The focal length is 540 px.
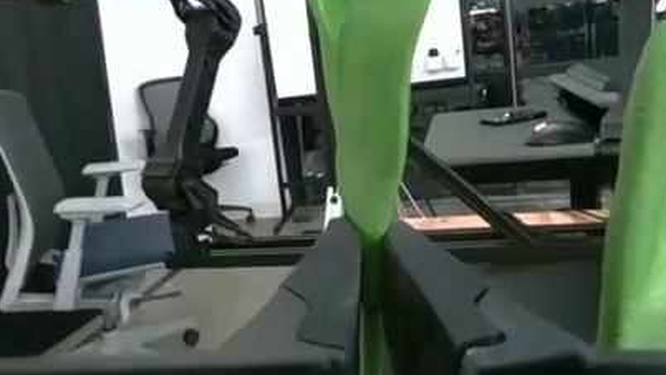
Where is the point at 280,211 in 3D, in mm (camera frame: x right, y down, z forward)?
(-365, 165, 3785)

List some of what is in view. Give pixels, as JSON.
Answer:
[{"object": "long leaf", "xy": [386, 48]}]

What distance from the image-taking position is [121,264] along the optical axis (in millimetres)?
1824

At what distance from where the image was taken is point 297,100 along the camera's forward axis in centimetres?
345.4

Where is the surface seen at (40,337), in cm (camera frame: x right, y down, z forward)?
(-121.8, 62.3, 225.5)

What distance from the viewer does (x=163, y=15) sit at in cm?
358.7

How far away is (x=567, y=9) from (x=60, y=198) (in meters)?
3.08

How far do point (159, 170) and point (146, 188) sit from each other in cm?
3.6

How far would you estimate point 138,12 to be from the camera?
11.448 ft

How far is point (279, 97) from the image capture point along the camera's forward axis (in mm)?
3481

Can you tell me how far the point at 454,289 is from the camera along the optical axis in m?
0.07

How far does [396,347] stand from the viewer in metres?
0.09

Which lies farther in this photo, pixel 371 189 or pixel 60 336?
pixel 60 336

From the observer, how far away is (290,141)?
12.093 ft

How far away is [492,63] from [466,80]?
16.01 inches

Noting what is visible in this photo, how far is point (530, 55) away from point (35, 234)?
302.4 centimetres

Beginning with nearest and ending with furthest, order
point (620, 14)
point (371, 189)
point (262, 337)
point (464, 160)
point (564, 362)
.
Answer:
point (564, 362), point (262, 337), point (371, 189), point (620, 14), point (464, 160)

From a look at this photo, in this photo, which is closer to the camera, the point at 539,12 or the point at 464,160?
the point at 464,160
